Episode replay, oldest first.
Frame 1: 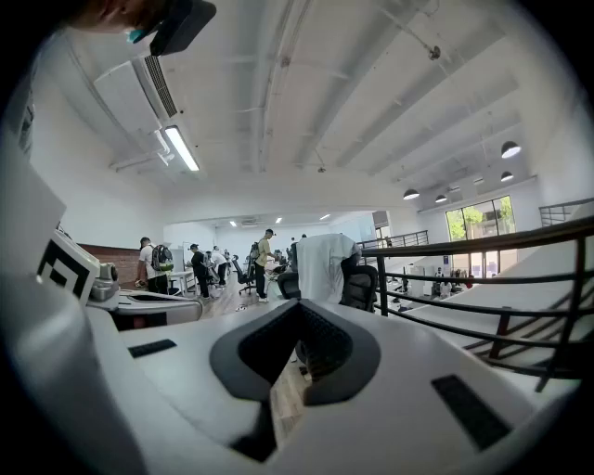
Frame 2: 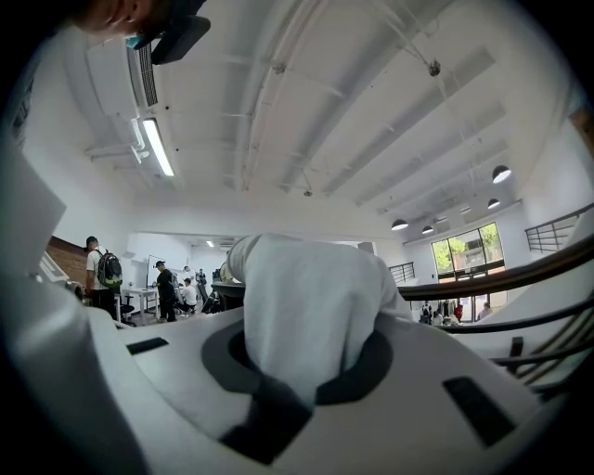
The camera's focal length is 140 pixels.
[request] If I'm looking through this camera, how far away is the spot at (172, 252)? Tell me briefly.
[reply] Approximately 4.12 m.
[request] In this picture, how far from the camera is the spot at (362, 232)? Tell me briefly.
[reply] It's about 4.93 m away.
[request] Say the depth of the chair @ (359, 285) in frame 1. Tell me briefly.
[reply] It's about 0.68 m away.
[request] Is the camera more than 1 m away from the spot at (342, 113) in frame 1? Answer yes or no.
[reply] yes
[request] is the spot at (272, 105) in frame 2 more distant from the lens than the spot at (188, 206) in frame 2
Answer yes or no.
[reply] no
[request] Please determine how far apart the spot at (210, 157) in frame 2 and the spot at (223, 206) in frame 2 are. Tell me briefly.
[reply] I get 1.31 m.
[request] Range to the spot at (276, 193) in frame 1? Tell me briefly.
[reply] 4.07 m or so.
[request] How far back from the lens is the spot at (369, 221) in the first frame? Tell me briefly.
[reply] I'd estimate 5.95 m.
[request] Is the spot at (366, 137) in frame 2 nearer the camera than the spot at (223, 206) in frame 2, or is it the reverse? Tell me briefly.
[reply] The spot at (366, 137) in frame 2 is nearer the lens.
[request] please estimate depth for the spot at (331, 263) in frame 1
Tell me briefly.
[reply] The spot at (331, 263) in frame 1 sits about 0.55 m away.
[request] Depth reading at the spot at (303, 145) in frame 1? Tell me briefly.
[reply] It's 3.24 m away.
